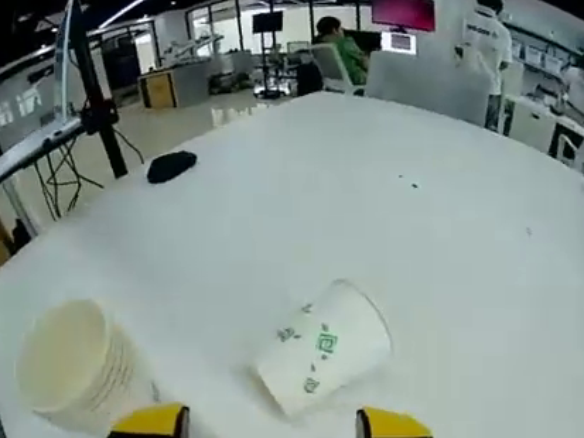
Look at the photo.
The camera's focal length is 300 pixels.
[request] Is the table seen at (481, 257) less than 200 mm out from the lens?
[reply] no
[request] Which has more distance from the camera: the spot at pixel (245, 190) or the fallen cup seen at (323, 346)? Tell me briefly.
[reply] The spot at pixel (245, 190), it's more distant.
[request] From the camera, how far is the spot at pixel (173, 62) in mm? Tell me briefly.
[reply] Somewhere near 4383 mm.
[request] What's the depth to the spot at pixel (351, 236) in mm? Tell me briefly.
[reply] I'd say 345 mm.
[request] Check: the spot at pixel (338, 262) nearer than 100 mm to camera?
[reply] no
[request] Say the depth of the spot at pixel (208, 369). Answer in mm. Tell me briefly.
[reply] Close to 210 mm.
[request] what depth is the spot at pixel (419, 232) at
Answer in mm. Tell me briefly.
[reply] Looks like 350 mm.
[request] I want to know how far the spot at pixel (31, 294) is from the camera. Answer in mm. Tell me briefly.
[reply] Somewhere near 283 mm.
